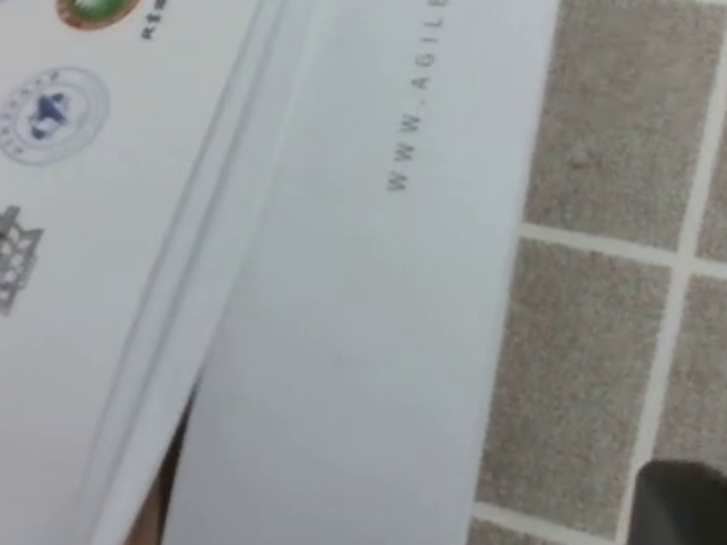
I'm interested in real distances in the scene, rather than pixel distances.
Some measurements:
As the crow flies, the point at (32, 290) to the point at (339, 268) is 5.1 cm.
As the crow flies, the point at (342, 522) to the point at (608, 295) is 6.0 cm.
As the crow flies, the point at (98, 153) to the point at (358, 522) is 7.5 cm.
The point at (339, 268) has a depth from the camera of 19.5 cm.
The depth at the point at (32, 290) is 19.1 cm.
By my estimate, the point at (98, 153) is 19.8 cm from the camera.
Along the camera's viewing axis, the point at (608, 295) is 20.3 cm out.
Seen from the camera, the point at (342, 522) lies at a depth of 18.2 cm.
